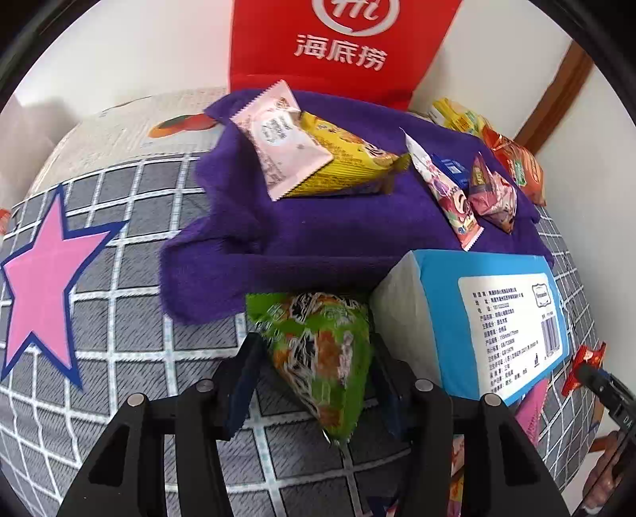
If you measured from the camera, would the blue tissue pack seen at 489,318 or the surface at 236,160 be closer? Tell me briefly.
The blue tissue pack seen at 489,318, it seems.
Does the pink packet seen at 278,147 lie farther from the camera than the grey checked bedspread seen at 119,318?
yes
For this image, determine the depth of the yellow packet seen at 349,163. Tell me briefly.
About 5.3 inches from the camera.
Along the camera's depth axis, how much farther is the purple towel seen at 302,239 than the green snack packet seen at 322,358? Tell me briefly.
2.6 inches behind.
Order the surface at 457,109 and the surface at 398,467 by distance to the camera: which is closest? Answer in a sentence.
The surface at 398,467 is in front.
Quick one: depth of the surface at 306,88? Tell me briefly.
Approximately 8.3 inches.
